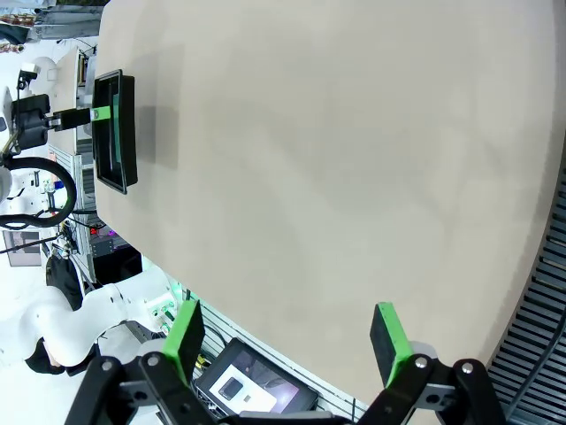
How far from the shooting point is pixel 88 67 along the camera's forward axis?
5.327 feet

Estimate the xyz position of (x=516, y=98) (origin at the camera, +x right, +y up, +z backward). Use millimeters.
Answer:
(172, 90, -174)

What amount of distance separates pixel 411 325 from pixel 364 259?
78 millimetres

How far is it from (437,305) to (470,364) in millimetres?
182

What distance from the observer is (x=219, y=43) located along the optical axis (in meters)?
0.355

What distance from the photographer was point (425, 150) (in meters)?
0.233

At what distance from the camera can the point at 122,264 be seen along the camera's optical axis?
2.385 meters

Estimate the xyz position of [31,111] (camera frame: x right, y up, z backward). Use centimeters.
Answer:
(-41.2, 18.1, -37.8)

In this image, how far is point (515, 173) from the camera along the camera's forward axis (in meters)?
0.188

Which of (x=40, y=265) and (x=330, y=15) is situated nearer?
(x=330, y=15)

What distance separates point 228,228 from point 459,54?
0.333m

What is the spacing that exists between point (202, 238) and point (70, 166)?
1.553 meters

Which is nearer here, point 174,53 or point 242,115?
point 242,115

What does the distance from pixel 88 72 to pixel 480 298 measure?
224.9 cm

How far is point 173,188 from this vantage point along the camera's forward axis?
0.485 m

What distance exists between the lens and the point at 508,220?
0.649 ft

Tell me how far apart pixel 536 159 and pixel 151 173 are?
54.8cm

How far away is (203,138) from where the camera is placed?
410 mm

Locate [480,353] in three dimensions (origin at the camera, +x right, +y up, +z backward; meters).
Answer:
(0.177, -0.118, -0.226)

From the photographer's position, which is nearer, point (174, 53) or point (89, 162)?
point (174, 53)

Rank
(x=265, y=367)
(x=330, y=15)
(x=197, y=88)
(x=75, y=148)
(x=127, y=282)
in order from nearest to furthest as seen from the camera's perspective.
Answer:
(x=330, y=15) → (x=197, y=88) → (x=265, y=367) → (x=127, y=282) → (x=75, y=148)

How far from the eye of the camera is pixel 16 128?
1.180 feet

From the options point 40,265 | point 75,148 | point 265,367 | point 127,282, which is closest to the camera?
point 265,367
